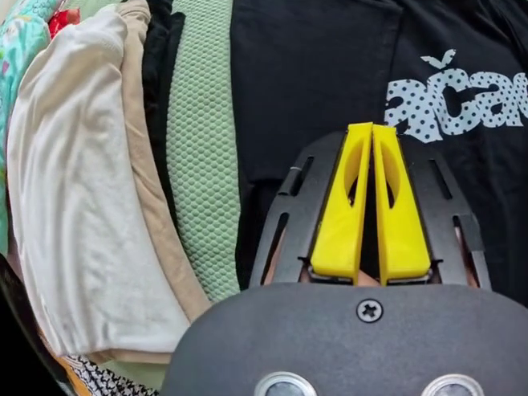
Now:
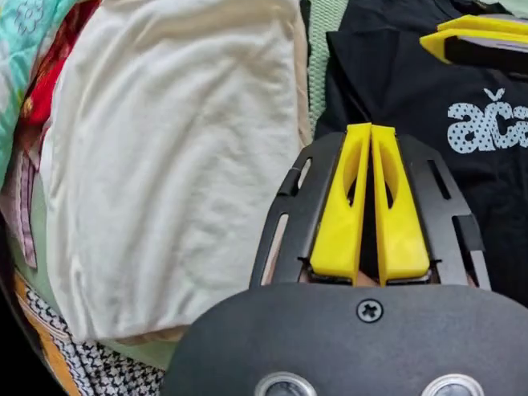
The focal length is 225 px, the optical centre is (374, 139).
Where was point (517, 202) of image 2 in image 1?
[484, 208]
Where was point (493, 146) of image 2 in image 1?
[439, 134]
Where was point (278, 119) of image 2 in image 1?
[119, 165]
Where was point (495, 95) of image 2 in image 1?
[441, 61]
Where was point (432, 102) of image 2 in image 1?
[333, 91]
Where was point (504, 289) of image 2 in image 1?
hidden
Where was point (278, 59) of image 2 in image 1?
[109, 105]
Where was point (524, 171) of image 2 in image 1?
[494, 162]
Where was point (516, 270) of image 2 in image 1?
hidden
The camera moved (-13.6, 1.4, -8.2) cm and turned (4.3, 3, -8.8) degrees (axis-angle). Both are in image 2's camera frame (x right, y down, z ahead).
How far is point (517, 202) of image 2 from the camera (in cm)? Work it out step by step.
Match in image 1: (484, 208)
Lens distortion: too large to triangulate
Estimated depth: about 32.5 cm
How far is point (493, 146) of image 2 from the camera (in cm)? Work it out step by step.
Match in image 1: (439, 134)
Lens distortion: too large to triangulate
Estimated depth: about 33.4 cm
